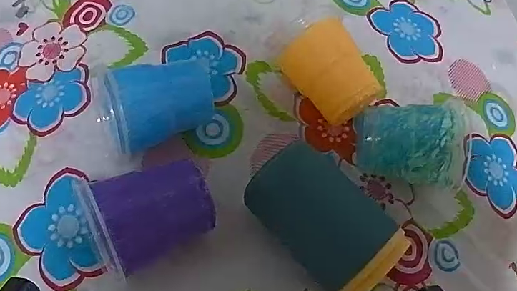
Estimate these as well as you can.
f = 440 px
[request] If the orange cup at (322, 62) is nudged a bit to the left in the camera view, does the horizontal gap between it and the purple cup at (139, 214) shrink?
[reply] yes
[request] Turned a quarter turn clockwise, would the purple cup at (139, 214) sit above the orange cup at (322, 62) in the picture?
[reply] yes
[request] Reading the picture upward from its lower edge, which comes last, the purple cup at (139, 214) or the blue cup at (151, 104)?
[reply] the blue cup
